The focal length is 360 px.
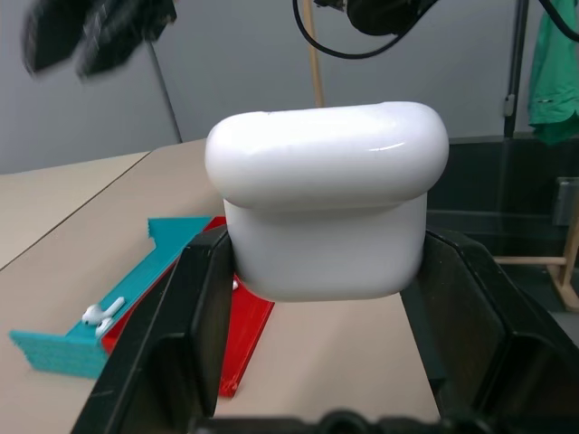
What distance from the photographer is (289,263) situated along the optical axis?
88 millimetres

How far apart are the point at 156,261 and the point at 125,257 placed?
42mm

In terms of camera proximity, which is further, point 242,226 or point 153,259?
point 153,259

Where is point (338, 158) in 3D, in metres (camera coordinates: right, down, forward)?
(0.009, -0.012, 0.069)

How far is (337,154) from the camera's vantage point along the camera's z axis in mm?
69

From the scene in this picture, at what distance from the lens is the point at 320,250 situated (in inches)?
3.38

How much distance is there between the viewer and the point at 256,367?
198mm

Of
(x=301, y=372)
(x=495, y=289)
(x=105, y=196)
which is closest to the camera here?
(x=495, y=289)

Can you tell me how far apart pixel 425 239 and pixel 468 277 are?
2.1cm

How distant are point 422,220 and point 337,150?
1.24 inches

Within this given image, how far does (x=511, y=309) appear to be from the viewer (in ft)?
0.201

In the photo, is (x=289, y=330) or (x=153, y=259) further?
(x=153, y=259)

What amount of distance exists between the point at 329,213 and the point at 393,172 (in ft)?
0.060

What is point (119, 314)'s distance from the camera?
0.258 m

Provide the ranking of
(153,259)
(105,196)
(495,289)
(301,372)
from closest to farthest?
(495,289) < (301,372) < (153,259) < (105,196)

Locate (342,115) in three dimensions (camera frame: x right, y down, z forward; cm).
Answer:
(1.1, -2.1, 7.2)

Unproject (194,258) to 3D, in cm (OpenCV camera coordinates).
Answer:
(-2.1, 0.9, 7.7)

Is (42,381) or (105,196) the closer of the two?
(42,381)

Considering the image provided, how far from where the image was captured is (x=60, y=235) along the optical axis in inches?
16.56

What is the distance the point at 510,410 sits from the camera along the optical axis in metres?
0.063

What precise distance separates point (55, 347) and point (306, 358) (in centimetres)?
15.0

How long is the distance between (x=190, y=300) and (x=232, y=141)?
31mm

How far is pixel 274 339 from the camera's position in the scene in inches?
8.46
